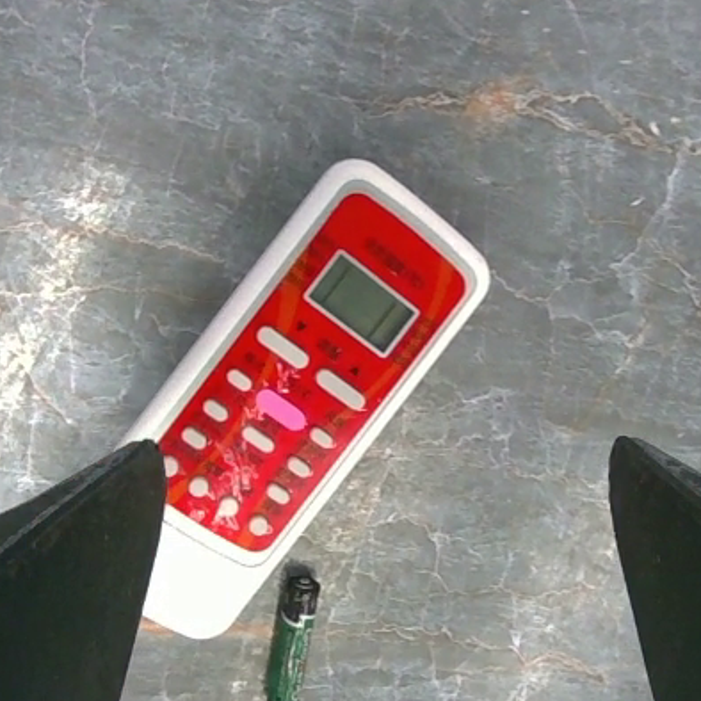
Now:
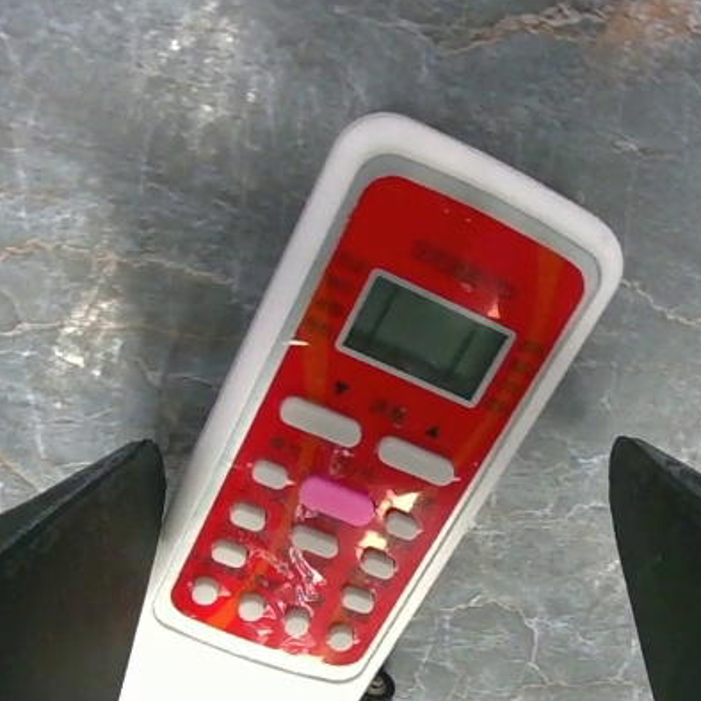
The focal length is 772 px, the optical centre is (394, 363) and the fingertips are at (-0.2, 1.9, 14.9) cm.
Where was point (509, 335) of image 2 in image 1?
[415, 312]
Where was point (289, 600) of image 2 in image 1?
[227, 487]
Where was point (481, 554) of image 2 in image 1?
[394, 476]
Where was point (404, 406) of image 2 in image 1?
[340, 348]
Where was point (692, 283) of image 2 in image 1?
[530, 273]
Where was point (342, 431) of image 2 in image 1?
[296, 356]
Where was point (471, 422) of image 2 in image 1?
[381, 368]
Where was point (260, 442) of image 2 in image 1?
[238, 354]
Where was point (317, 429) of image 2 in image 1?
[280, 351]
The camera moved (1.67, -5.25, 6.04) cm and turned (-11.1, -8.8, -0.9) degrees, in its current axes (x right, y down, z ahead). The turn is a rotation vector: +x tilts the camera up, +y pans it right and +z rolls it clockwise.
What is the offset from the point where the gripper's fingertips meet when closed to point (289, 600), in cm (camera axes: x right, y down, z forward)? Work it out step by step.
Match in image 1: (227, 487)
Lens distortion: small
Without the rotation = (227, 487) rotated by (11.1, 8.8, 0.9) degrees = (349, 333)
Shift in y = 333 - 600 = -267 px
Pixels from centre = 333 - 363 = -30 px
Depth = (focal length * move down - pixels from centre * move ahead) / shift = (772 * (-5.25) - (-30) * 6.04) / (-267) = (-4053 - (-181.2)) / (-267) = -3871.8 / (-267) = 14.5 cm
Right of the camera = (x - centre x) * depth / focal length = (289 - 394) * 14.5 / 772 = -2.0 cm
Down from the camera = (y - centre y) * depth / focal length = (600 - 363) * 14.5 / 772 = 4.5 cm
From the fingertips = (right, down, depth) - fingertips = (-2.0, 4.5, 14.5) - (-0.2, 1.9, 14.9) = (-1.8, 2.6, -0.4) cm
If I closed now, would that point be between the fingertips? maybe
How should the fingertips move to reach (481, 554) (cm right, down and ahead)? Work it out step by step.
Match in image 1: (394, 476)
Lens distortion: small
Without the rotation = (394, 476) rotated by (11.1, 8.8, 0.9) degrees = (513, 327)
Shift in y = 327 - 554 = -227 px
Pixels from centre = 327 - 363 = -36 px
Depth = (focal length * move down - pixels from centre * move ahead) / shift = (772 * (-5.25) - (-36) * 6.04) / (-227) = (-4053 - (-217.44)) / (-227) = -3835.56 / (-227) = 16.9 cm
Right of the camera = (x - centre x) * depth / focal length = (481 - 394) * 16.9 / 772 = 1.9 cm
Down from the camera = (y - centre y) * depth / focal length = (554 - 363) * 16.9 / 772 = 4.2 cm
From the fingertips = (right, down, depth) - fingertips = (1.9, 4.2, 16.9) - (-0.2, 1.9, 14.9) = (2.1, 2.3, 2.0) cm
If I closed now, would that point be between the fingertips? no
